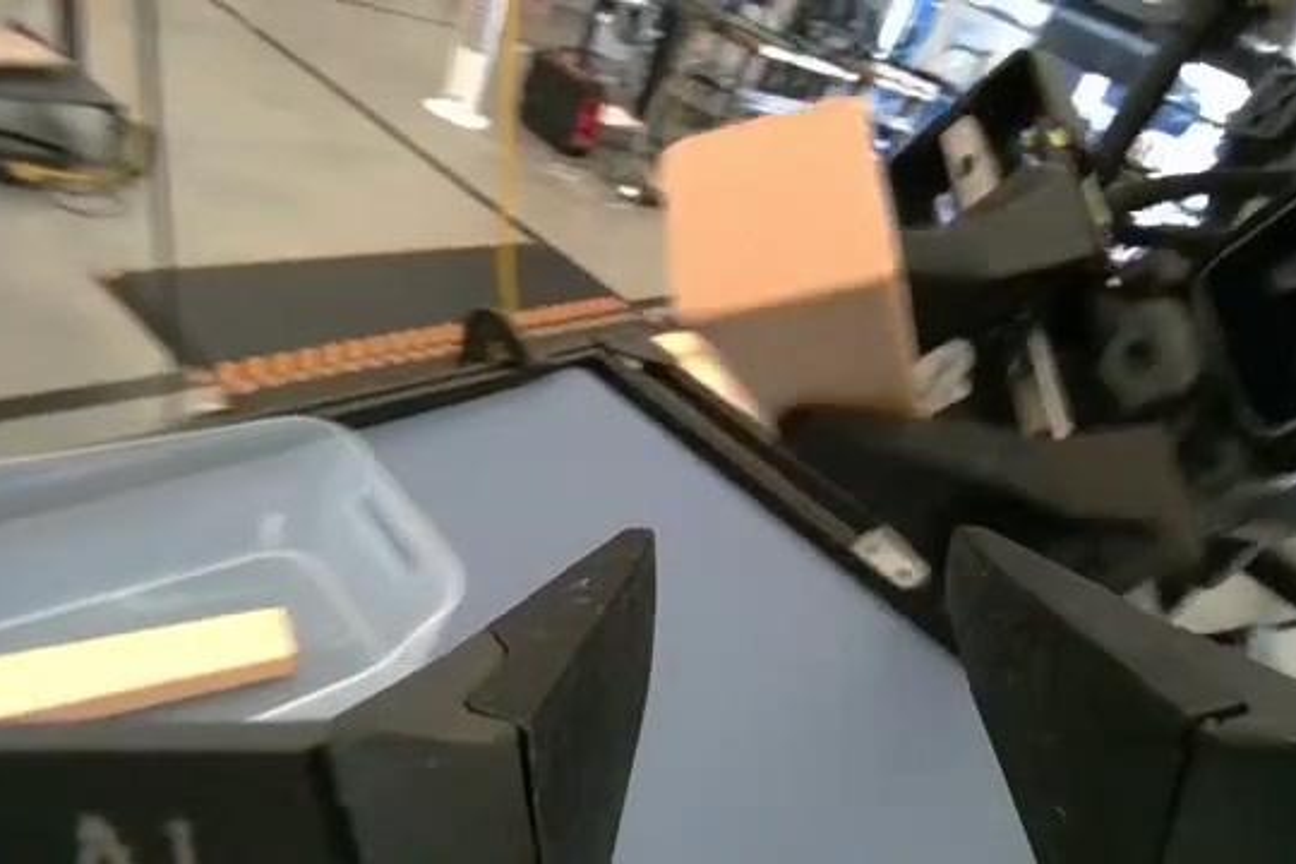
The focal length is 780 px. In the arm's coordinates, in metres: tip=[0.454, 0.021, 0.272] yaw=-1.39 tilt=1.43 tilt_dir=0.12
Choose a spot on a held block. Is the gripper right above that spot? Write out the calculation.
Held block: pixel (778, 241)
Where the gripper would land: below the picture
Offset right in the picture ≈ -0.019 m
Offset up in the picture ≈ 0.017 m
Picture right, in the arm's axes = (cos(yaw), sin(yaw)) = (cos(-1.39), sin(-1.39)) = (0.180, -0.984)
Picture up, in the arm's axes = (-sin(yaw), cos(yaw)) = (0.984, 0.180)
Move = offset right · picture right + offset up · picture up = -0.019 · (0.180, -0.984) + 0.017 · (0.984, 0.180) = (0.013, 0.022) m
Target = tip + move = (0.454, 0.021) + (0.013, 0.022) = (0.467, 0.043) m
Length of the move = √(0.013² + 0.022²) = 0.026 m
Lined up (within 0.02 m)? 0.026 ≥ 0.02, so no
